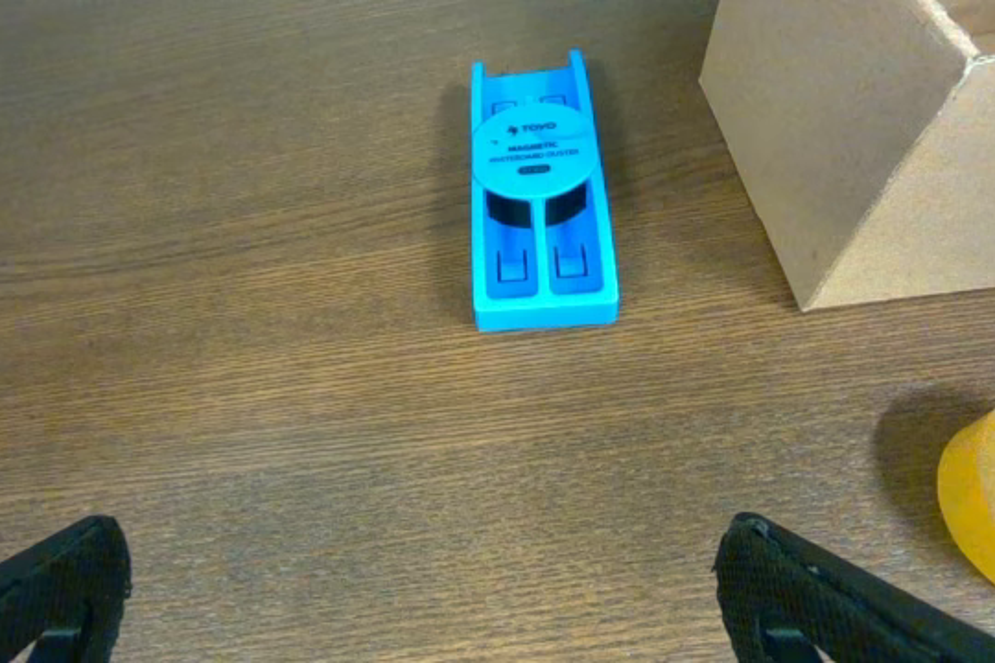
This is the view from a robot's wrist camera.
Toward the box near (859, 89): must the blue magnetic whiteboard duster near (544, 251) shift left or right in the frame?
right

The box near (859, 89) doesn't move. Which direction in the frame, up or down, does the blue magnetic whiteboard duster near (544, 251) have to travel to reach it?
up

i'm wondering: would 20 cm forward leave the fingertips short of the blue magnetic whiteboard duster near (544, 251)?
no

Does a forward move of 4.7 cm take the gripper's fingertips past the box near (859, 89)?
no

